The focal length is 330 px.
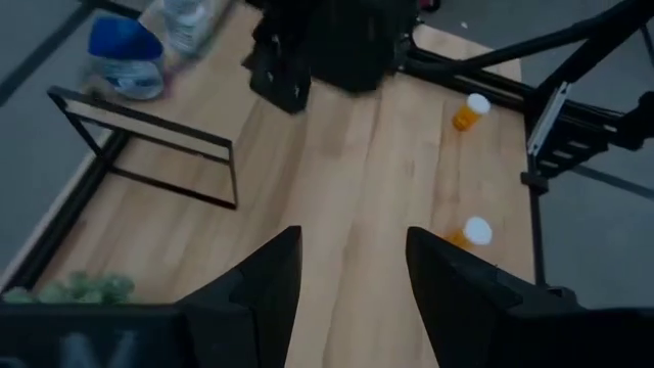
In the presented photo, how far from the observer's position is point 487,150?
0.685 m

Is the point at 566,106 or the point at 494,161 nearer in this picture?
the point at 494,161

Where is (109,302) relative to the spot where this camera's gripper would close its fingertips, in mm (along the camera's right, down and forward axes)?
(-237, 100, 229)

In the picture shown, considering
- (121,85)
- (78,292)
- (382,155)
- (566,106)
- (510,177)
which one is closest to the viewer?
(78,292)

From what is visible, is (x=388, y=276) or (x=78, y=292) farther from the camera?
(x=388, y=276)

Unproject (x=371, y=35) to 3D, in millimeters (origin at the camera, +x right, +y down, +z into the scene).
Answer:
(25, -90, 195)

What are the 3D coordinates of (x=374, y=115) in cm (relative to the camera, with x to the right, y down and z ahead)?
(9.0, -14.4, 66.2)

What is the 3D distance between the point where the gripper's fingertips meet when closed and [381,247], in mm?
447

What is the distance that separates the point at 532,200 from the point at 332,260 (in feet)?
1.412

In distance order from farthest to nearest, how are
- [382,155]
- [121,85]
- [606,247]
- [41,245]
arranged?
[606,247] > [382,155] > [41,245] > [121,85]

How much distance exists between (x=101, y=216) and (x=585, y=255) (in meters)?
2.065

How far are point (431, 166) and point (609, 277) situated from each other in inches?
65.61

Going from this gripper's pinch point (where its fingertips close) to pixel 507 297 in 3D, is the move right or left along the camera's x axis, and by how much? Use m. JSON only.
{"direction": "right", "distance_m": 0.023}

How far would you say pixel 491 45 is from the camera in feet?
7.450

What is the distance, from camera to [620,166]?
203.6cm

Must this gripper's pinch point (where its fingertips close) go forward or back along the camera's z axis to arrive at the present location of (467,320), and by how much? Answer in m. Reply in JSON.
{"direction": "back", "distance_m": 0.039}

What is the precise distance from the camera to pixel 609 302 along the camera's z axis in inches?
62.81

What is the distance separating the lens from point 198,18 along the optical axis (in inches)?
16.11

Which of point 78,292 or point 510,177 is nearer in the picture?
point 78,292

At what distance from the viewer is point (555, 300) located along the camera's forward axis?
6.3cm

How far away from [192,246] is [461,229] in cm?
41.4

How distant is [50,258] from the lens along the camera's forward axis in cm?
42.8

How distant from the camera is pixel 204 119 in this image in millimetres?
404

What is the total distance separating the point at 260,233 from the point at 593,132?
30.91 inches

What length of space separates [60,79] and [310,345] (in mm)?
1781

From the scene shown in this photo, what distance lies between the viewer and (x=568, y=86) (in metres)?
0.666

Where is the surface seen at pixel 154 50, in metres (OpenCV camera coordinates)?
(-0.186, -0.145, 0.350)
